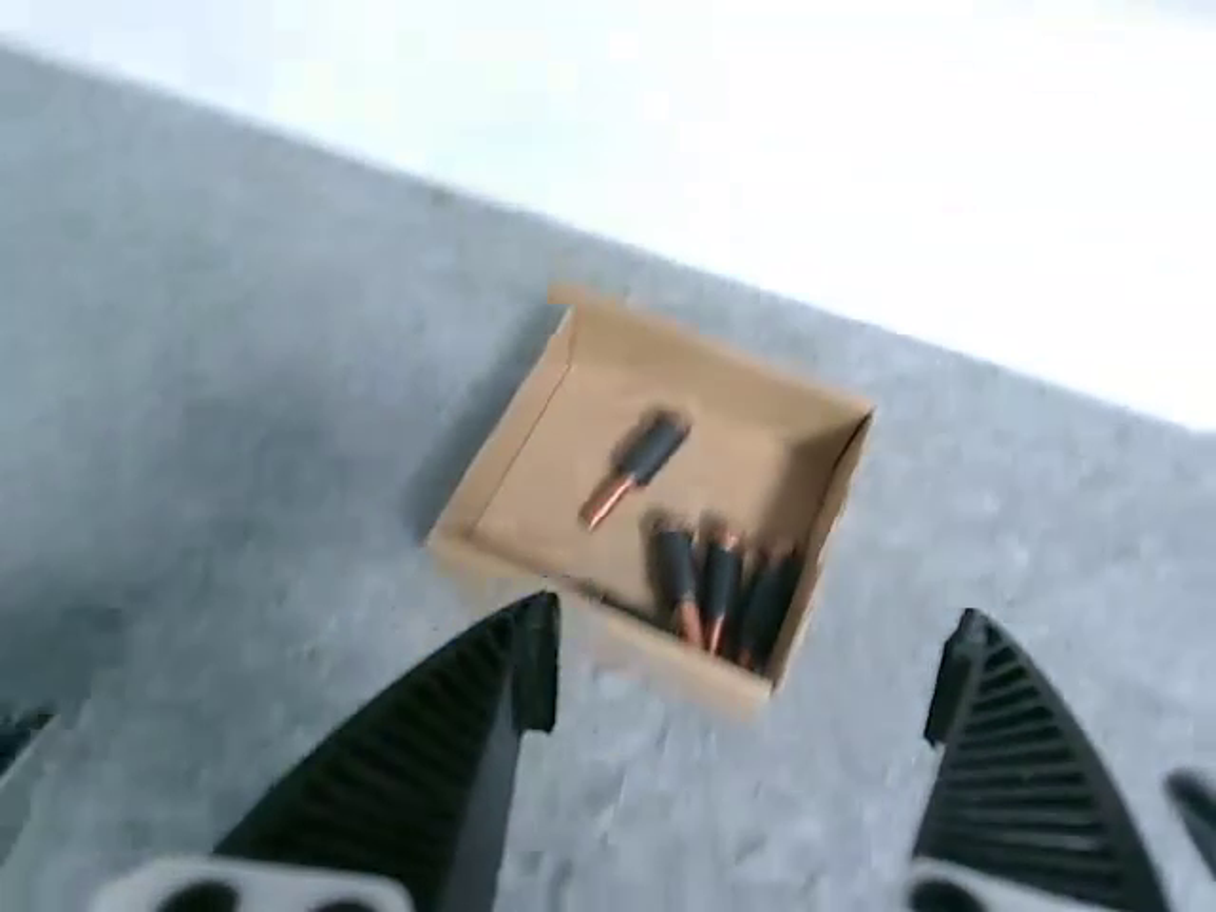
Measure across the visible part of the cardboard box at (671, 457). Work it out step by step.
Physical size ≈ 15.2 cm
Opposite edges: (592, 641), (720, 344)
Size in the image = √((720 - 592)² + (641 - 344)²) = 323 px
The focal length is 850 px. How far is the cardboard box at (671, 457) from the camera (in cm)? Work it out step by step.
Distance from the camera = focal length · physical size / size in the image = 850 · 15.2 / 323 = 40.0 cm
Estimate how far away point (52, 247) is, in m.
0.47
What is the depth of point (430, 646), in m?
0.38
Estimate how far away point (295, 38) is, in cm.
47.5
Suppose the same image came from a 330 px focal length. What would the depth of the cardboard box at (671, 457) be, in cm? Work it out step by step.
Distance from the camera = focal length · physical size / size in the image = 330 · 15.2 / 323 = 15.5 cm
